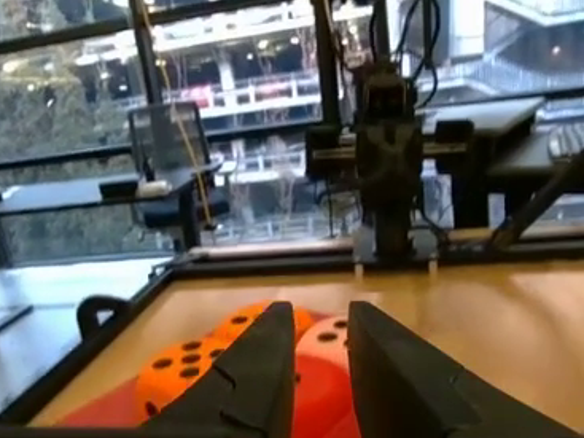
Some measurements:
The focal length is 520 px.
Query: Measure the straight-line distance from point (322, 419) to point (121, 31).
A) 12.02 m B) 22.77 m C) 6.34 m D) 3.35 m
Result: D
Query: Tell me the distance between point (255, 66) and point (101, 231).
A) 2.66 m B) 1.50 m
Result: B
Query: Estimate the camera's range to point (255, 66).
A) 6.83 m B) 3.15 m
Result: B
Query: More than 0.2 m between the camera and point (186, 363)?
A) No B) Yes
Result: B
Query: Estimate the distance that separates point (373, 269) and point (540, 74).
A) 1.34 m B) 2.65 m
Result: B
